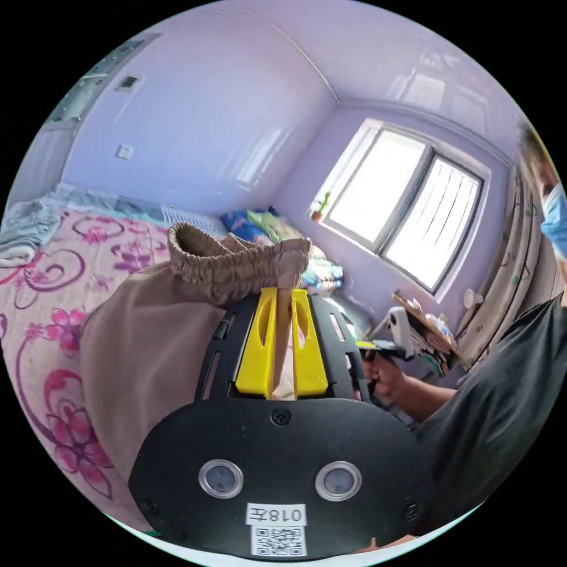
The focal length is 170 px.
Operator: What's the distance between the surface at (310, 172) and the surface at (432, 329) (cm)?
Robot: I get 206 centimetres.
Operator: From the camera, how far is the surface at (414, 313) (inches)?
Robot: 40 inches.
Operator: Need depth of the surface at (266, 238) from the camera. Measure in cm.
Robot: The camera is 132 centimetres from the surface at (266, 238).
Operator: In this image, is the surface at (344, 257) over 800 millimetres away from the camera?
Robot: Yes
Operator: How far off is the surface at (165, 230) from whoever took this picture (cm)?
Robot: 79 centimetres, roughly.
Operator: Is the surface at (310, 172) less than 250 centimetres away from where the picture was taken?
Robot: Yes
